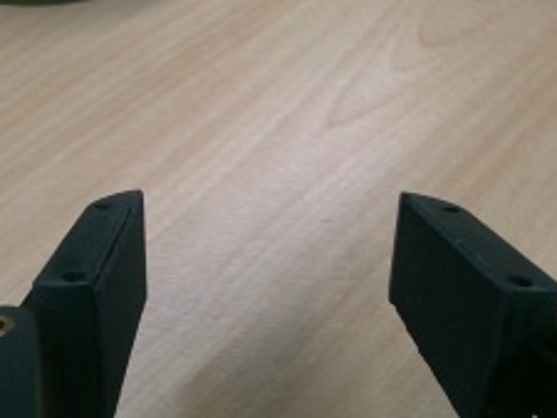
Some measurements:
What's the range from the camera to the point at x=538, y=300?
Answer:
2.8 inches.
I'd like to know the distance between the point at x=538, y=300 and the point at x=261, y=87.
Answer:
4.6 inches.
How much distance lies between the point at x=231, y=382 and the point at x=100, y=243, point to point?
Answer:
2.3 inches.
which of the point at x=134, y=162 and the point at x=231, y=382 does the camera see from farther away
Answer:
The point at x=134, y=162.
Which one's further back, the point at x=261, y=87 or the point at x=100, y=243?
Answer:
The point at x=261, y=87.
